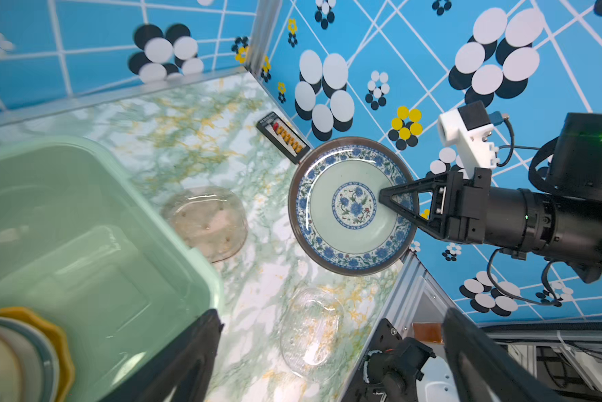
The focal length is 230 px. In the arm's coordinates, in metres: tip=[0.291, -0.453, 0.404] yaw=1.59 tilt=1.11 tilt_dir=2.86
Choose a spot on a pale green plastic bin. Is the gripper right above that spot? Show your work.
Pale green plastic bin: pixel (91, 261)
Where the gripper would land: (208, 337)
Offset right in the picture ≈ -0.185 m
Offset up in the picture ≈ 0.094 m
Picture right, in the arm's axes = (cos(yaw), sin(yaw)) = (cos(1.59), sin(1.59)) = (-0.019, 1.000)
Picture up, in the arm's axes = (-sin(yaw), cos(yaw)) = (-1.000, -0.019)
Move = offset right × picture right + offset up × picture up = -0.185 × (-0.019, 1.000) + 0.094 × (-1.000, -0.019) = (-0.090, -0.187) m
New position = tip + move = (0.291, -0.453) + (-0.090, -0.187) = (0.201, -0.640) m
Distance to move = √((-0.090)² + (-0.187)²) = 0.208 m
Lined up (within 0.02 m)? 0.208 ≥ 0.02, so no
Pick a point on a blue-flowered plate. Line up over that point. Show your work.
Blue-flowered plate: pixel (351, 234)
Where the gripper would land: (208, 337)
Offset right in the picture ≈ 0.098 m
Offset up in the picture ≈ 0.093 m
Picture right, in the arm's axes = (cos(yaw), sin(yaw)) = (cos(1.59), sin(1.59)) = (-0.019, 1.000)
Picture up, in the arm's axes = (-sin(yaw), cos(yaw)) = (-1.000, -0.019)
Move = offset right × picture right + offset up × picture up = 0.098 × (-0.019, 1.000) + 0.093 × (-1.000, -0.019) = (-0.095, 0.096) m
New position = tip + move = (0.291, -0.453) + (-0.095, 0.096) = (0.196, -0.357) m
Distance to move = √((-0.095)² + 0.096²) = 0.135 m
Lined up before moving (within 0.02 m)? 0.135 ≥ 0.02, so no
